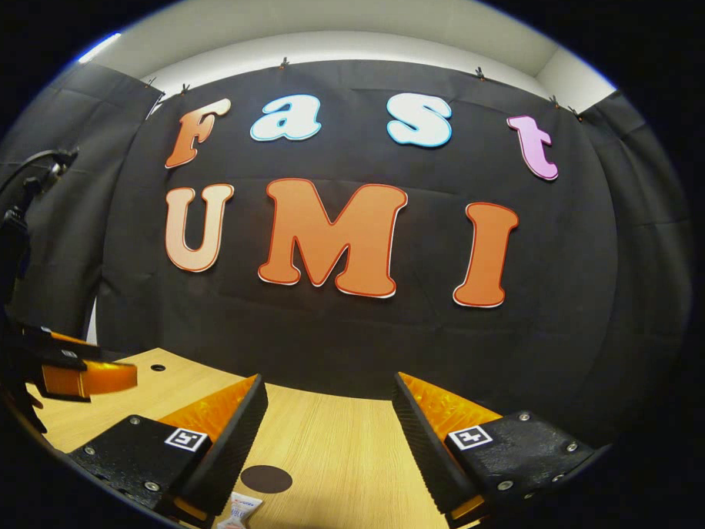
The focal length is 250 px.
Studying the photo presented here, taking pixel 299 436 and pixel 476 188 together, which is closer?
pixel 299 436

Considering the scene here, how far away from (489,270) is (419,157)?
14.19 inches

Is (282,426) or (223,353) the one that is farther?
(223,353)

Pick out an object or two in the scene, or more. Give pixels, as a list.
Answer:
- toothpaste tube (238, 515)
- coaster (266, 479)

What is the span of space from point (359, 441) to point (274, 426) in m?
0.214

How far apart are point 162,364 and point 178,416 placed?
2.829 feet

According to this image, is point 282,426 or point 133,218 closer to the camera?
point 282,426

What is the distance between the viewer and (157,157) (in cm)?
66.8

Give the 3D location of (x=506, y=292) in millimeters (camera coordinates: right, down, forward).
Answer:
(389, 75, 533)

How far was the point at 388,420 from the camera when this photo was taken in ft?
1.833

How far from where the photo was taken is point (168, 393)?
48.1cm

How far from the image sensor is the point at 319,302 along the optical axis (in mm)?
601

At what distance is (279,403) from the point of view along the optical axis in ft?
1.875

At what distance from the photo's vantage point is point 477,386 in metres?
0.543

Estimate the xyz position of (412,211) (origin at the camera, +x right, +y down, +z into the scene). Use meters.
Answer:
(0.146, -0.143, 0.567)

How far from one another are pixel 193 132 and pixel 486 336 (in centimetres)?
122.1

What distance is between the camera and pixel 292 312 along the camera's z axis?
0.613 m

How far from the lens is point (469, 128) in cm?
55.6
